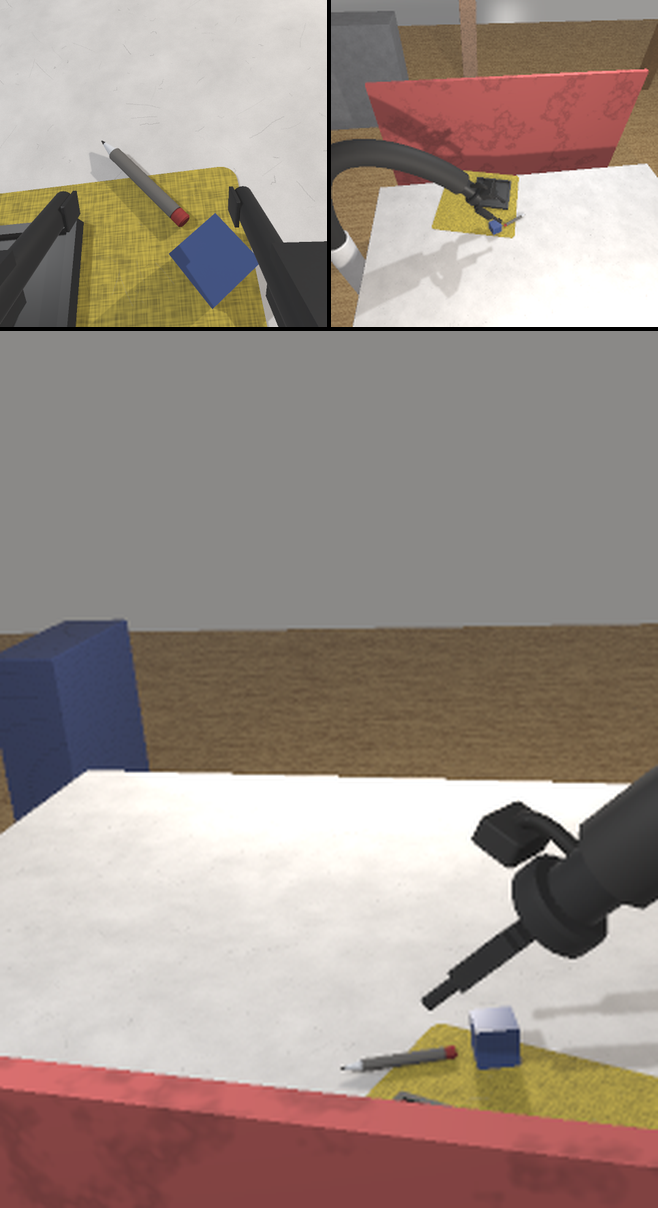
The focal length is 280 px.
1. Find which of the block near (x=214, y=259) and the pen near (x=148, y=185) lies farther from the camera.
It would be the pen.
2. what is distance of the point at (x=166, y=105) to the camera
Around 252 millimeters.
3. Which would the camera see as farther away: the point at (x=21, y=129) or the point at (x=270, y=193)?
The point at (x=21, y=129).
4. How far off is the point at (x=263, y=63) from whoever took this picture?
258 millimeters, roughly.
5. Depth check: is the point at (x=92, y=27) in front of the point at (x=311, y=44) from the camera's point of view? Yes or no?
No.
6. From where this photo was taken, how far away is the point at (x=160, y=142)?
Approximately 236 millimeters.
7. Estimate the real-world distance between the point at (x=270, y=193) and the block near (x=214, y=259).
Close to 77 millimeters.
